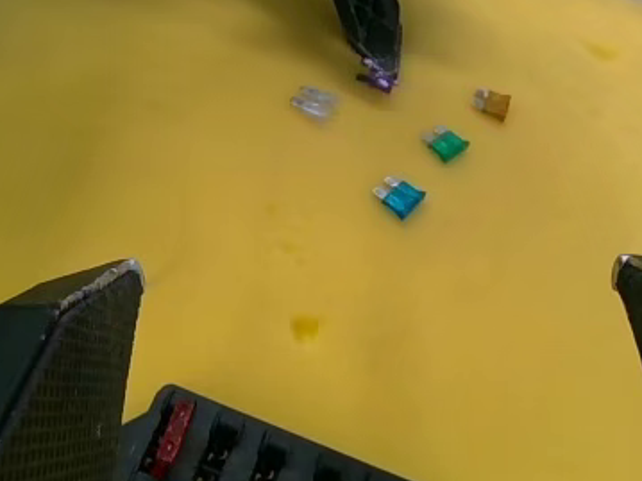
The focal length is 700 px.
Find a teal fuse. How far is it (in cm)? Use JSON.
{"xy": [399, 197], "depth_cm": 29.8}
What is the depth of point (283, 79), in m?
0.327
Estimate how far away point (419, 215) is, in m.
0.297
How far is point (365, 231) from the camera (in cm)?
28.4
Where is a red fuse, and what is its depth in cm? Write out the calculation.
Location: (181, 413)
Edge pixels: (157, 477), (187, 401)
Apparent size = √((187 - 157)² + (477 - 401)²) = 82 px
Actual size ≈ 2.1 cm
Depth = focal length × actual size / apparent size = 700 × 2.1 / 82 = 17.9 cm
